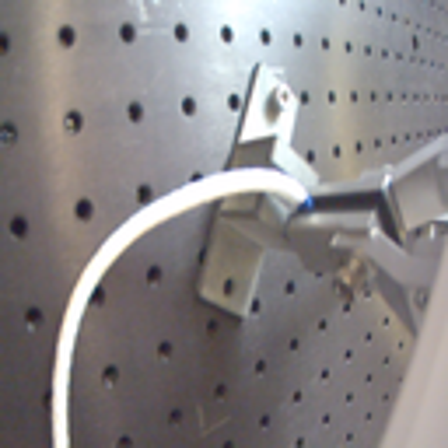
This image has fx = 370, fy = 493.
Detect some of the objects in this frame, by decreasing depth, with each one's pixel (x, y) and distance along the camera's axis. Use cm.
1. silver metal bracket: [246, 225]; 15.3 cm
2. white cable: [257, 180]; 12.6 cm

